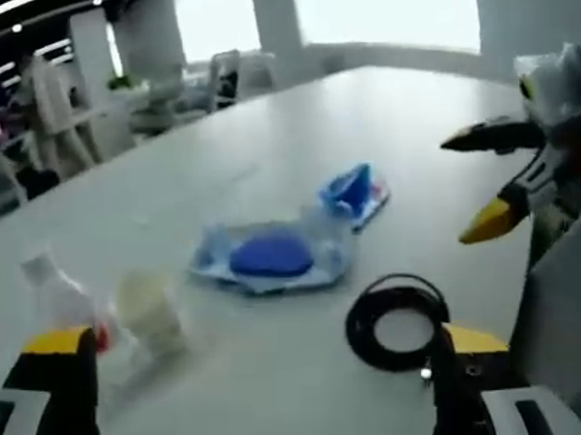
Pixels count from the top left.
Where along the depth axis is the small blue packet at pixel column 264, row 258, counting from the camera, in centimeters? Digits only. 38.8
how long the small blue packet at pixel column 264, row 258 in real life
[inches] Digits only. 8.6
